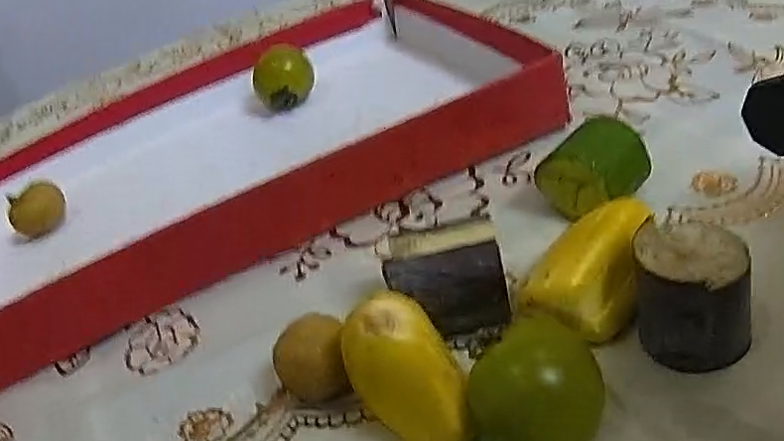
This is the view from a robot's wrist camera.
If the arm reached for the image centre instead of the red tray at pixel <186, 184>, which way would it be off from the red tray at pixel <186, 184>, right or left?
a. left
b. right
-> b.
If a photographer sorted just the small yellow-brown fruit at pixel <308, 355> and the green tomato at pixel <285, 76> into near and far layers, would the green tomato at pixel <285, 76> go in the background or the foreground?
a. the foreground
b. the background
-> b.
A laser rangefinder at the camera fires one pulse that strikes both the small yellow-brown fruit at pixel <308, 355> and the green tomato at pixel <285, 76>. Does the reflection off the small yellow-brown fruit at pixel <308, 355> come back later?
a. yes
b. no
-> b.
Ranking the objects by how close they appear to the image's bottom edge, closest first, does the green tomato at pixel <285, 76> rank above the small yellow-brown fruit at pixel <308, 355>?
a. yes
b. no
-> b.
